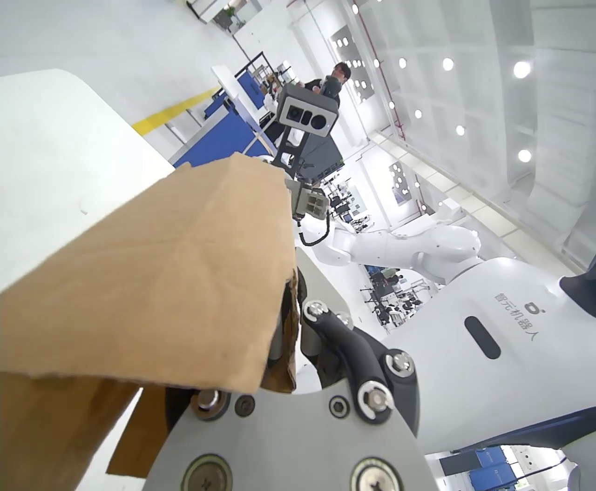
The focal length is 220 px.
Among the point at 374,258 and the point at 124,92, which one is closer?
the point at 374,258

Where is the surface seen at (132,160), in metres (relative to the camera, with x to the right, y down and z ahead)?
(-0.337, -0.196, 0.462)

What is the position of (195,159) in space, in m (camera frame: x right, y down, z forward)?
(-0.460, -0.447, 1.066)

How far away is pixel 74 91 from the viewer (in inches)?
15.80

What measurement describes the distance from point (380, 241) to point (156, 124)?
2199mm

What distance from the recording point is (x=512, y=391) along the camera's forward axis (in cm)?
27.3

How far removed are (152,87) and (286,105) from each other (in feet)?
9.064

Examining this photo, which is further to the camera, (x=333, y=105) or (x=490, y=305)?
(x=490, y=305)

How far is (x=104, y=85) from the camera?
1540 millimetres

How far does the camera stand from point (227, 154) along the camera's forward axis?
106.6 centimetres

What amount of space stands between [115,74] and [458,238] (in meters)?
2.617

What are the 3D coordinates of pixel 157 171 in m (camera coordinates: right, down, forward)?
(-0.312, -0.189, 0.512)

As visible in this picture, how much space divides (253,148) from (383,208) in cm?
634.4

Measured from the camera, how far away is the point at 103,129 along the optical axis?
16.92 inches

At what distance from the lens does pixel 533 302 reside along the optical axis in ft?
0.981

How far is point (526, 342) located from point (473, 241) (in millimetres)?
273

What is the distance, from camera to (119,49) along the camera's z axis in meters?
1.911

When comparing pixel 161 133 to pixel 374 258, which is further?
pixel 161 133

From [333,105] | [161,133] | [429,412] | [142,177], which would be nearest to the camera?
[333,105]

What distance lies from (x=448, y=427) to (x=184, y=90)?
370.7cm

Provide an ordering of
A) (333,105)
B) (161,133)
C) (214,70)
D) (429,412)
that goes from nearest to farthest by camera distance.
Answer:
(333,105) < (429,412) < (214,70) < (161,133)

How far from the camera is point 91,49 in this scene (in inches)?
61.38

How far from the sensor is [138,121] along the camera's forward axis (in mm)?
1706
